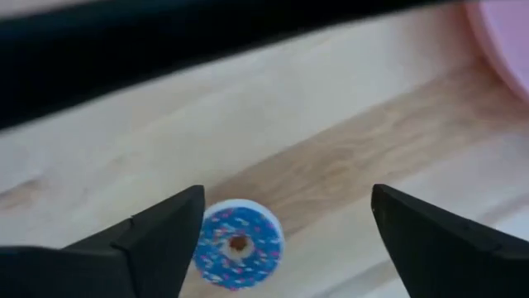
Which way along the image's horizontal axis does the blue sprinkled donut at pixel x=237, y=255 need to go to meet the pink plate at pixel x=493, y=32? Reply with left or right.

Right.

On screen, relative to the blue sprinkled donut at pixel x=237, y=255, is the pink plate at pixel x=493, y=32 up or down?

Up.

